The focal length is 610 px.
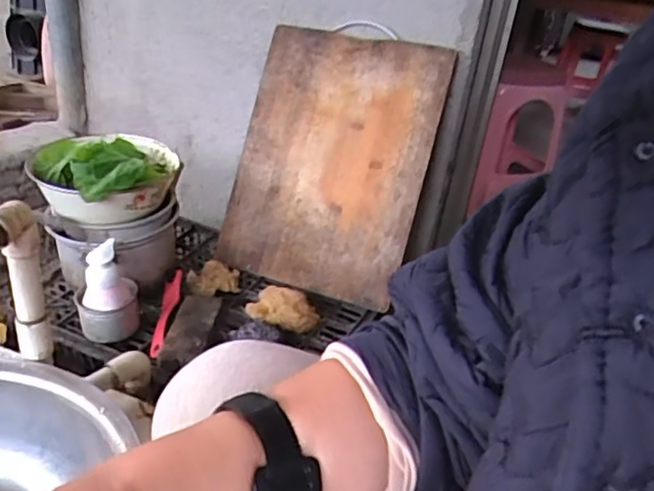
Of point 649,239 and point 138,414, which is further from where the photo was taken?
point 138,414

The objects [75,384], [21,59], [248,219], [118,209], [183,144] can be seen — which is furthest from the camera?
[21,59]

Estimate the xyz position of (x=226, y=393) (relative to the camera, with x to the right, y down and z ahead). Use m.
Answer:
(-0.066, 0.097, 0.396)

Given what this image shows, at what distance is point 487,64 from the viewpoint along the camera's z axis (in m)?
0.924

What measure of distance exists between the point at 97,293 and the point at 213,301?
162mm

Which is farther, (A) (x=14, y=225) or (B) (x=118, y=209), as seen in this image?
(B) (x=118, y=209)

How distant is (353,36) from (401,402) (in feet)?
2.299

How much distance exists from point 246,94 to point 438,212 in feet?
1.296

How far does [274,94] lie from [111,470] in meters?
0.756

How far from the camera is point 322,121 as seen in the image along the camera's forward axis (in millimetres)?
928

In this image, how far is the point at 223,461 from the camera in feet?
0.929

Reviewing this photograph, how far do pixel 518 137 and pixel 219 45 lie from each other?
1.274m

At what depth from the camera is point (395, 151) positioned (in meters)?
0.884

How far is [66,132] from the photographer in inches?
47.32

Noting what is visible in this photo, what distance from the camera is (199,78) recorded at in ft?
3.493

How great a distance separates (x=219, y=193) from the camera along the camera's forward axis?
3.964ft

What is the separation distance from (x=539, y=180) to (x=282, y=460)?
0.200 metres

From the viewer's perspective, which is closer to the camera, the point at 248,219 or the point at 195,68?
the point at 248,219

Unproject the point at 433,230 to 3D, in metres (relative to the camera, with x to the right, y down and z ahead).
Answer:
(0.179, -0.025, 1.023)

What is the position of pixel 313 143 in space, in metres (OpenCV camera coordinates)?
(-0.020, -0.155, 0.929)

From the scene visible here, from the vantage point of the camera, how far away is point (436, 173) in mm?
930

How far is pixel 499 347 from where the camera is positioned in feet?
0.929

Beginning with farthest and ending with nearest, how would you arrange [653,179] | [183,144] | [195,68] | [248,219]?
[183,144], [195,68], [248,219], [653,179]
